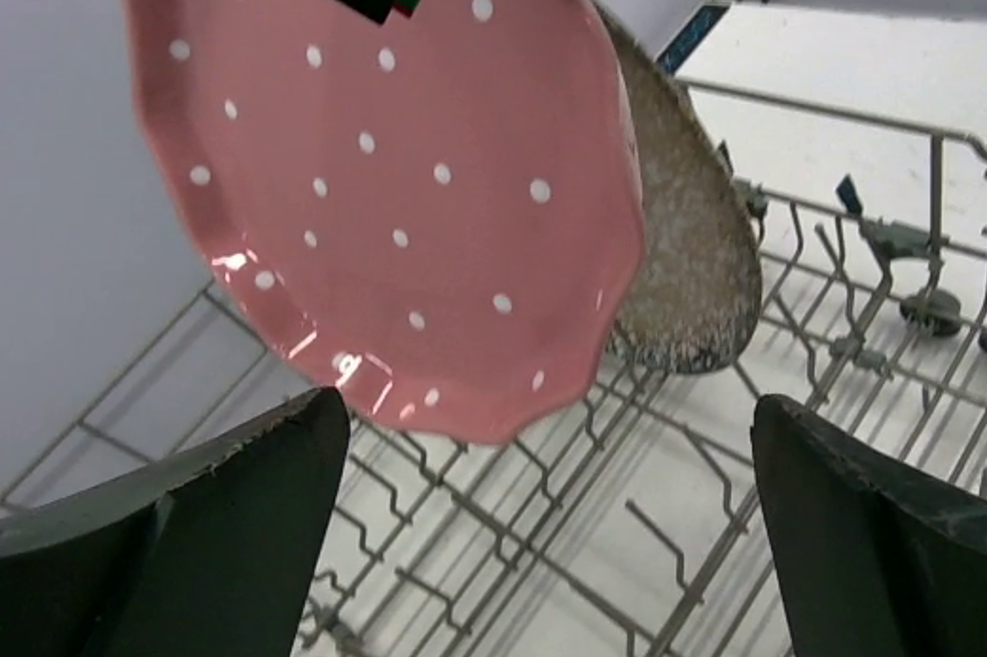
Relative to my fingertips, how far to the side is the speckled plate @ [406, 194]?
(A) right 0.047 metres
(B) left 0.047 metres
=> B
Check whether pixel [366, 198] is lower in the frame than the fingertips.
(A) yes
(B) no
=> B
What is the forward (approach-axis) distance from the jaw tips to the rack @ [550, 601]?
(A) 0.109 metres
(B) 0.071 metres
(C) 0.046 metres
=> B
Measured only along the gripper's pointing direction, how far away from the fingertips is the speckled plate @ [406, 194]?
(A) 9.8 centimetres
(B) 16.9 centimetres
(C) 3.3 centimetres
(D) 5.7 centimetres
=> A
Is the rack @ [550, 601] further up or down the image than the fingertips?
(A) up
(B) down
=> B
